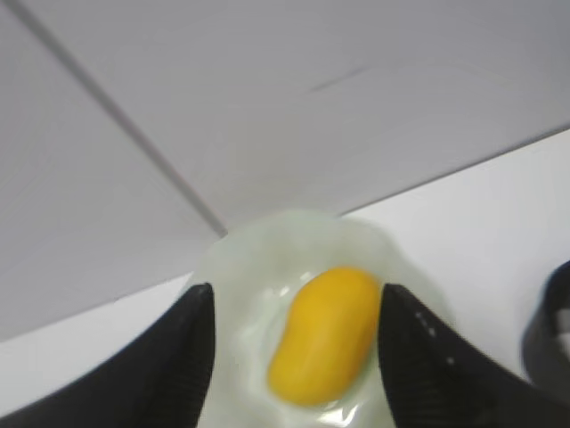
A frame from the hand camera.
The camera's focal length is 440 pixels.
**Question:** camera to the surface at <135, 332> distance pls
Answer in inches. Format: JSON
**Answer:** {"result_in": 16}

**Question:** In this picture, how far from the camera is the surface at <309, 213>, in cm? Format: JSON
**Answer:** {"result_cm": 38}

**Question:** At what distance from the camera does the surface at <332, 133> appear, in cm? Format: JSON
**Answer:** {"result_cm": 33}

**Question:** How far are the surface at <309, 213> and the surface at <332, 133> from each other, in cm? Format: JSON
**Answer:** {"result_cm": 8}

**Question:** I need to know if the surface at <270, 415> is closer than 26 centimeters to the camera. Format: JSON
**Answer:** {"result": false}

